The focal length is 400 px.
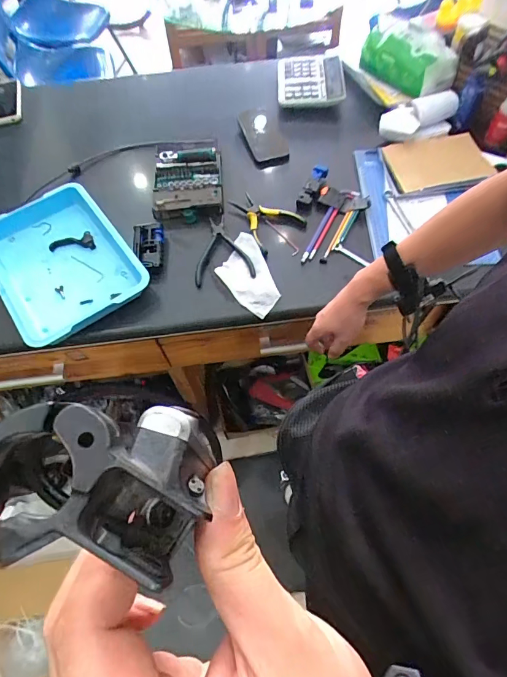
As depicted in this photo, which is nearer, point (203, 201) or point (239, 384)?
point (203, 201)

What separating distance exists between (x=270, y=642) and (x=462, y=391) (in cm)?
18.3

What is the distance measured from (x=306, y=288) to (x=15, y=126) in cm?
86.5

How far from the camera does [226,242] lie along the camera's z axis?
2.520 ft

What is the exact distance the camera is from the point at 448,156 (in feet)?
2.887

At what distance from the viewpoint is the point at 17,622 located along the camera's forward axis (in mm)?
1125

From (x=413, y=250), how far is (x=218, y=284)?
0.328m

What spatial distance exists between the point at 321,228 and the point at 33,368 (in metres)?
0.639

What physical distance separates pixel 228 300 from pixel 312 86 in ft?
2.163

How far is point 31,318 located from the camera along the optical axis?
694mm

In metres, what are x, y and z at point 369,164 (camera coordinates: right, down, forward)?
(0.258, -0.386, 0.890)

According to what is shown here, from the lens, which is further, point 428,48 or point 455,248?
point 428,48

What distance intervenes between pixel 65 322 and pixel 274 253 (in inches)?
15.57

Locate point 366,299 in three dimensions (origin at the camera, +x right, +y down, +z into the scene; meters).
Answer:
(0.166, -0.057, 0.589)

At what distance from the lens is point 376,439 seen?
0.313 metres

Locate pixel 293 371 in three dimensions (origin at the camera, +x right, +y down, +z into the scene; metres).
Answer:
(0.136, 0.111, 1.362)

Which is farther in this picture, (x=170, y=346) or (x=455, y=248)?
(x=170, y=346)

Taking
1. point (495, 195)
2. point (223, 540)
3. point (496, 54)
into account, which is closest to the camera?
point (223, 540)

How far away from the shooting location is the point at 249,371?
1315 millimetres

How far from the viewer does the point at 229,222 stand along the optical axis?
31.27 inches

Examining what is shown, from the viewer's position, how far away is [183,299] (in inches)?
28.40

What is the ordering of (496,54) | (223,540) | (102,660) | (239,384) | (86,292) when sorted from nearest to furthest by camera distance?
(102,660) → (223,540) → (86,292) → (496,54) → (239,384)

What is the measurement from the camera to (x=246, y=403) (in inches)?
47.63
